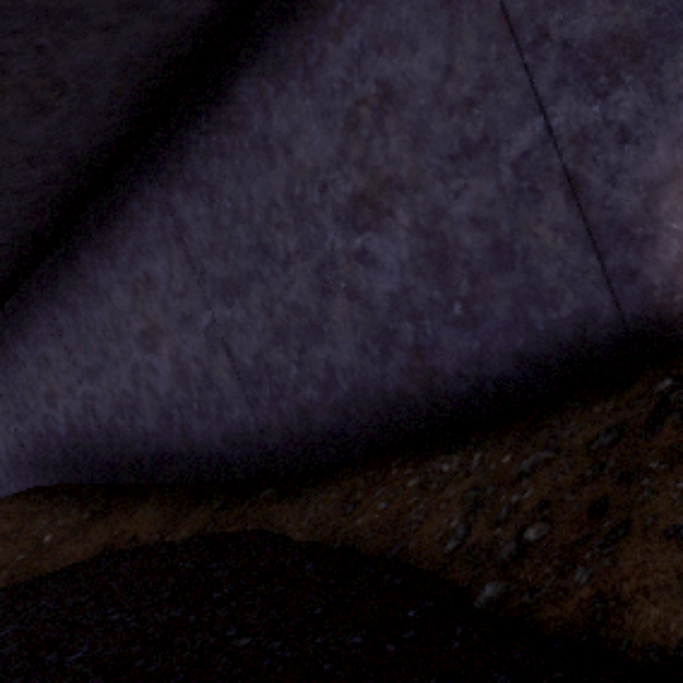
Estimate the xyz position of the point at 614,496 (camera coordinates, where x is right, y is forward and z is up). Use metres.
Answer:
(1.08, 2.97, -0.61)

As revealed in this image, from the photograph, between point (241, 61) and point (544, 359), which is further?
point (241, 61)

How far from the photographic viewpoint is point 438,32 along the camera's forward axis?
14.1 ft

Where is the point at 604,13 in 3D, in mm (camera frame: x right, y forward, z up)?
(1226, 3579, 1516)

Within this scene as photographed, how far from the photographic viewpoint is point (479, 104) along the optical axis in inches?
167

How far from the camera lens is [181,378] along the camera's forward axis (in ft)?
26.5

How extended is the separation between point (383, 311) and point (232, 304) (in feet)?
6.41

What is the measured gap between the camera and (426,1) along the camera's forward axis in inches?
170

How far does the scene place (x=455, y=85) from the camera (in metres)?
4.33

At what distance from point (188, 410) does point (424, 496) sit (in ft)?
14.0

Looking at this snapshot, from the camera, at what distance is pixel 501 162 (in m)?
4.26

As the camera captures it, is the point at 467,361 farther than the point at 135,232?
No

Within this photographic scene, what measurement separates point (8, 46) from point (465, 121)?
271cm

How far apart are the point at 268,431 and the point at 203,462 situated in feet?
5.13

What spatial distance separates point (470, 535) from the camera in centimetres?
366

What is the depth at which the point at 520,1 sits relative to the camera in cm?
388

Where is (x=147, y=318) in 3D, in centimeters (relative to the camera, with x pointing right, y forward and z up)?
(-203, 822, 23)

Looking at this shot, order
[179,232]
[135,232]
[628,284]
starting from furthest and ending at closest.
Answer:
[135,232] → [179,232] → [628,284]

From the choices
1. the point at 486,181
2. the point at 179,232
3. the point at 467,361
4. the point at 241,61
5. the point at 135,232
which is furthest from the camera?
the point at 135,232

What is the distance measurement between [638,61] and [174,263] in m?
4.91

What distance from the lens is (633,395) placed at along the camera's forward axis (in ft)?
11.8

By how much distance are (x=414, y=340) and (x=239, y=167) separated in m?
2.09
